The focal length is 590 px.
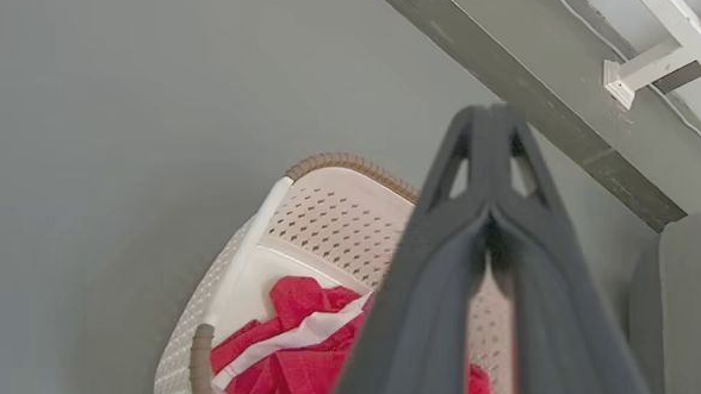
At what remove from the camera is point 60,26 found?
1.740 ft

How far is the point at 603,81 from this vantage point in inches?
36.65

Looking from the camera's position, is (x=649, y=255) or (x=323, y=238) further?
(x=649, y=255)

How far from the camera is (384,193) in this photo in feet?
1.641

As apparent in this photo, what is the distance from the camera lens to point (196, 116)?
22.67 inches

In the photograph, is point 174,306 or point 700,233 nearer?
point 174,306

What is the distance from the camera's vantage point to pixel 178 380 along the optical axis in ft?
1.361

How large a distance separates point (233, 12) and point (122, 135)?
7.29 inches

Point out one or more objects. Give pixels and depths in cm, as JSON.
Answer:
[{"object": "basket", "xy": [326, 217], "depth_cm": 54.3}]

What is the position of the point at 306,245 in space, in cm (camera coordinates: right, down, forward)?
(-3.9, 4.4, 58.3)

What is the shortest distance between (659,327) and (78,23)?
0.731m

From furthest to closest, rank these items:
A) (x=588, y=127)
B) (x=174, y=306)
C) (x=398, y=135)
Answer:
1. (x=588, y=127)
2. (x=398, y=135)
3. (x=174, y=306)

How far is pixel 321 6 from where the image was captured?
708 mm

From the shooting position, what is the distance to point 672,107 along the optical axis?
1072 millimetres

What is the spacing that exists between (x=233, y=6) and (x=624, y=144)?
638 mm

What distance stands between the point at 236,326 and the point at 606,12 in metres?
0.901

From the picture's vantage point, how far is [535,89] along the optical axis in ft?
2.706

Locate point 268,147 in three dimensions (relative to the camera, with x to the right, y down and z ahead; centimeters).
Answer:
(-8.0, -5.2, 60.8)
